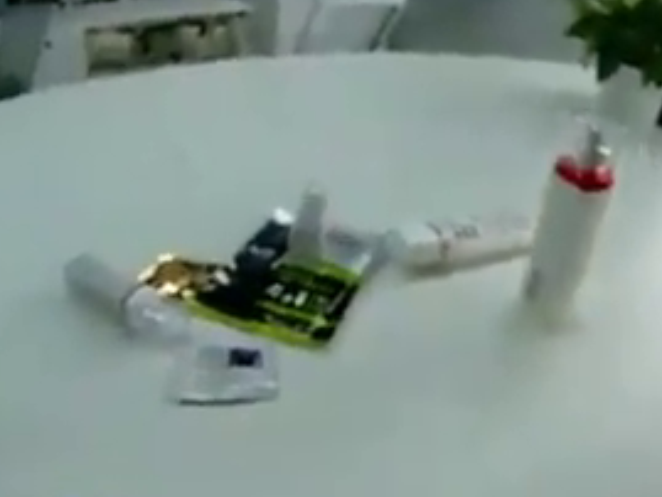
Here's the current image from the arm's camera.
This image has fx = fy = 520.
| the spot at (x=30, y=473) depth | 251 millimeters |
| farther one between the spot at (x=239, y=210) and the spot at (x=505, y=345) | the spot at (x=239, y=210) |
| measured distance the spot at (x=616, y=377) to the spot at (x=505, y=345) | 89 millimeters |
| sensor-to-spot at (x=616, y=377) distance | 333 millimeters |
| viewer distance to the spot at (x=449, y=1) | 2948 millimeters |
